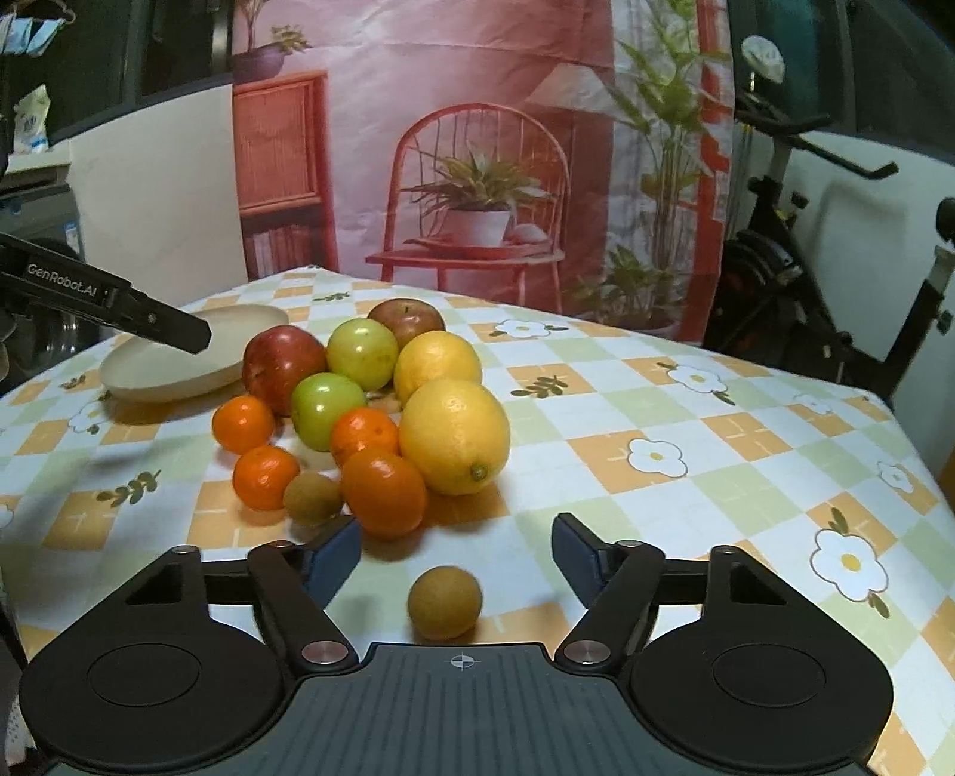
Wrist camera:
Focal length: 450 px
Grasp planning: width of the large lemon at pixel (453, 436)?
52 mm
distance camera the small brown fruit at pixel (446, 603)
145 mm
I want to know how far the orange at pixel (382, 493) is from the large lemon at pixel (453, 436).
42 mm
